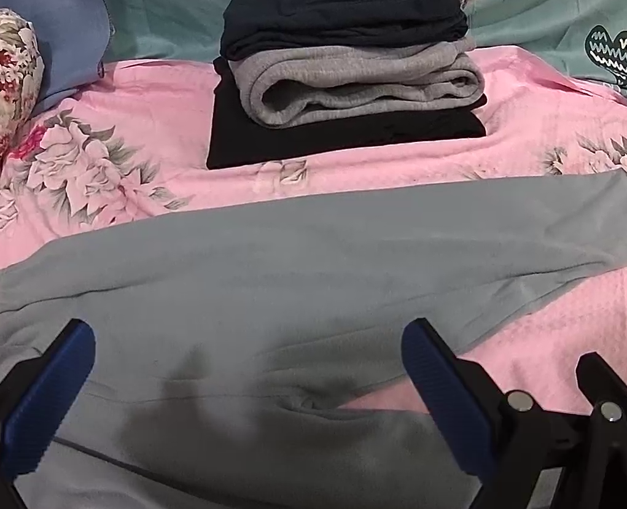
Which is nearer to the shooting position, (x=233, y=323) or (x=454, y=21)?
(x=233, y=323)

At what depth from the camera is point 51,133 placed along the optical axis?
353 millimetres

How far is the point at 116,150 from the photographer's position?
0.331 m

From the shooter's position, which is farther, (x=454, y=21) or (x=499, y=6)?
(x=499, y=6)

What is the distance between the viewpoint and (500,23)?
17.08 inches

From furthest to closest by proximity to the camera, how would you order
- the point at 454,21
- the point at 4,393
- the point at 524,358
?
the point at 454,21
the point at 524,358
the point at 4,393

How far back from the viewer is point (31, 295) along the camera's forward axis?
216mm

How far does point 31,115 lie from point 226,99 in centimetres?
32.0

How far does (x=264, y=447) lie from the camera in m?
0.161

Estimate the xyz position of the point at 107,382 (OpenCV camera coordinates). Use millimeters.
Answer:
(-117, 79, 190)

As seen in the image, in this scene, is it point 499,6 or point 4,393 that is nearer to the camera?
point 4,393

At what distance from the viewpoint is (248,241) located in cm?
26.5

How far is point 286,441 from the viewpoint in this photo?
164 mm

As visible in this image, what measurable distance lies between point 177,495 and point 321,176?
0.836 feet

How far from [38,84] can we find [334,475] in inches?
21.57

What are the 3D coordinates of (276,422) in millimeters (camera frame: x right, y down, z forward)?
(-15, 81, 169)

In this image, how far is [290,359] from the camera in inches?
8.05

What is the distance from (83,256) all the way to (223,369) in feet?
0.453

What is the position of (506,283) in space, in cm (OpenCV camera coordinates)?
(13.9, 2.4, 24.5)

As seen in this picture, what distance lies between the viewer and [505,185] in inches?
12.22

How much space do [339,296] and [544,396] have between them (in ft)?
0.494

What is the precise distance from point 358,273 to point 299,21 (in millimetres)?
205

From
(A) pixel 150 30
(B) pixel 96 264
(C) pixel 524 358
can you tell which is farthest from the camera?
(A) pixel 150 30
